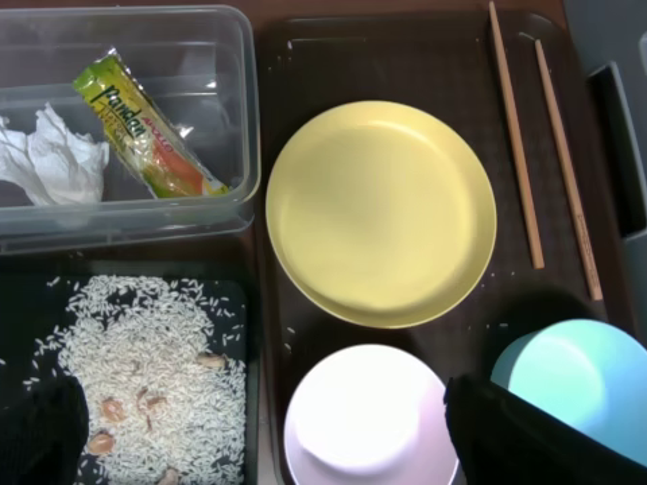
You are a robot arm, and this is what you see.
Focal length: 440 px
On a mirror-reversed display of this view, which side of the snack wrapper seen at (154,152) would the white tissue seen at (51,162) show up on, right or left? Answer in JSON.
=> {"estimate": "right"}
Which half of the photo should I crop off to remove the part of the light blue bowl seen at (576,368), left or right? Answer in JSON.
=> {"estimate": "right"}
If the photo were rotated 180 degrees, would the snack wrapper seen at (154,152) be to the right or left of the white tissue seen at (51,162)? Answer in JSON.
=> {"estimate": "left"}
To push the light blue bowl seen at (576,368) off the nearer of the photo's left and right edges, which side of it do I poke, left or right? Answer in JSON.
=> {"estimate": "left"}
